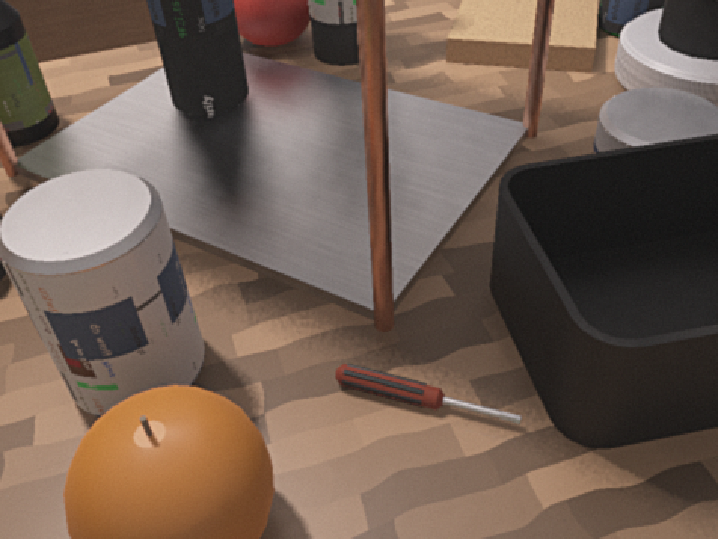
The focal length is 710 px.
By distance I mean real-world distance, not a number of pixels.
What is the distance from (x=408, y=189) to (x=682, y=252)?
0.580 feet

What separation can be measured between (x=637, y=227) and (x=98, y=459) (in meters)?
0.328

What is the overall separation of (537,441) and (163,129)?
37.6 centimetres

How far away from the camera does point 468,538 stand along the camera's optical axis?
31.6 centimetres

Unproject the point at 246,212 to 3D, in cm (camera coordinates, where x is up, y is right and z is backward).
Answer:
(3.9, -7.6, -47.8)

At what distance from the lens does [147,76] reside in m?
0.647

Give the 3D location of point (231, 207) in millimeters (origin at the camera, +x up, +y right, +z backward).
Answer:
(42, -86, -483)

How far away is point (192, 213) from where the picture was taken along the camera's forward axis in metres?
0.480

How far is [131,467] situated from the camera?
0.263m

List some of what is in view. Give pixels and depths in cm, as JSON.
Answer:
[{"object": "can", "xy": [103, 286], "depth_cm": 30.6}, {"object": "box", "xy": [509, 30], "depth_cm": 62.2}]

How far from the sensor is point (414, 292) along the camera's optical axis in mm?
427

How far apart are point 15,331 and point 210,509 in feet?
0.729

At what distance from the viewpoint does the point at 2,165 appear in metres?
0.552

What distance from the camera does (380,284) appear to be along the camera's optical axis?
1.247 ft

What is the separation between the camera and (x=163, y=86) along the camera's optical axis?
613mm
